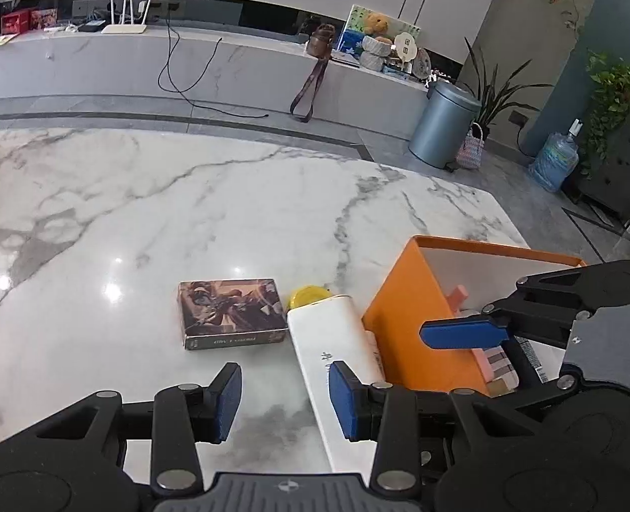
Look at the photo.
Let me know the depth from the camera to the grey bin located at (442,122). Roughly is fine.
about 5ft
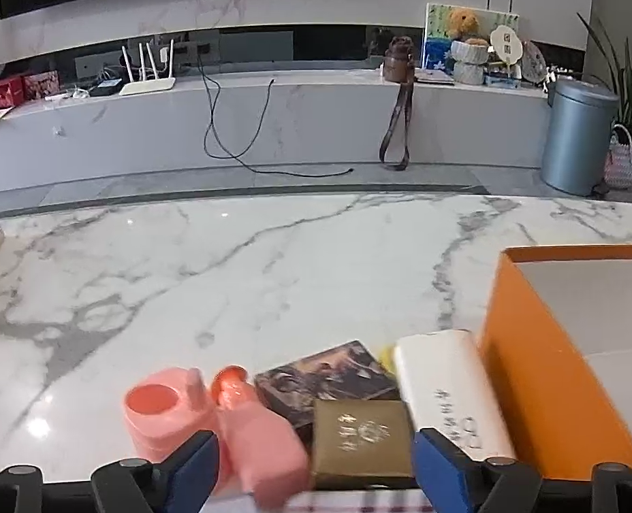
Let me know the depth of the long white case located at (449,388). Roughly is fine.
about 1ft
